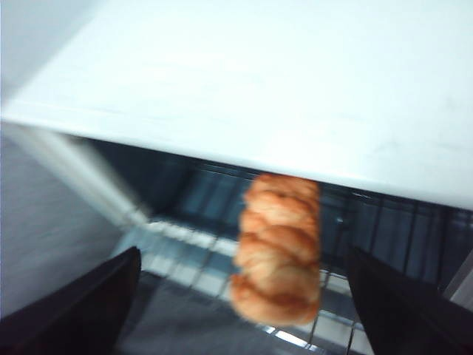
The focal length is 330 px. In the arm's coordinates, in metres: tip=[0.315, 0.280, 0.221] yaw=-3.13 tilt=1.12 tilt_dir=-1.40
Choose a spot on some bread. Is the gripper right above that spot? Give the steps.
Bread: at (275, 291)
Where the gripper would land: (292, 329)
Error right in the image ≈ -0.006 m
Error up in the image ≈ 0.018 m
Image right, in the arm's axes = (cos(yaw), sin(yaw)) = (cos(-3.13), sin(-3.13)) = (-1.000, -0.012)
Image up, in the arm's axes = (-sin(yaw), cos(yaw)) = (0.012, -1.000)
Move = error right × image right + error up × image up = -0.006 × (-1.000, -0.012) + 0.018 × (0.012, -1.000) = (0.006, -0.018) m
Target = tip + move = (0.315, 0.280) + (0.006, -0.018) = (0.321, 0.262) m
Distance to move = √(0.006² + (-0.018)²) = 0.019 m
Lined up (within 0.02 m)? 0.019 < 0.02, so yes
